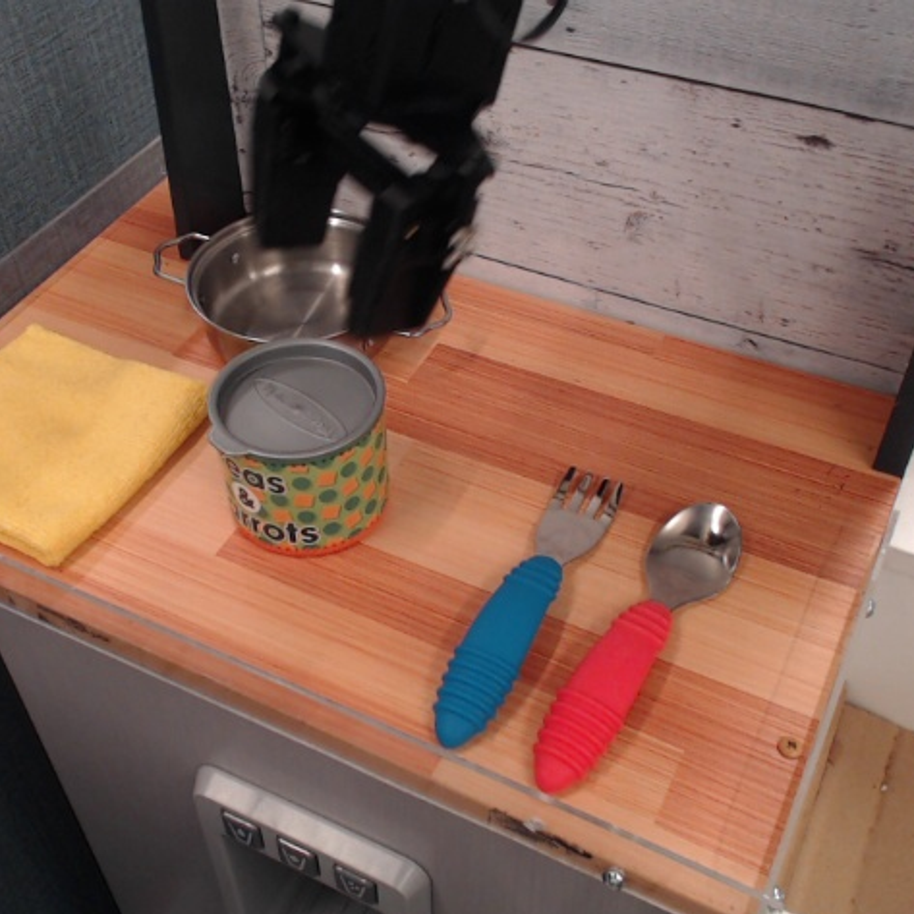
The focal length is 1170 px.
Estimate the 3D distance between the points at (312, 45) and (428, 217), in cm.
7.1
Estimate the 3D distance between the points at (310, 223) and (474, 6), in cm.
9.6
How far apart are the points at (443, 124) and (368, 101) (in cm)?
2.1
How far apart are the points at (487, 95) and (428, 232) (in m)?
0.051
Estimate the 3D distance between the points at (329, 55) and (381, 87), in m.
0.023
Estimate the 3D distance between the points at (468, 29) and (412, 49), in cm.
1.9
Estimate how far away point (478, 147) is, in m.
0.314
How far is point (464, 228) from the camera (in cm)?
31.5
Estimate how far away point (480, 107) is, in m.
0.338
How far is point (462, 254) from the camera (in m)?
0.321
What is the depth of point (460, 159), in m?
0.305
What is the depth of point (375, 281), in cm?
32.9
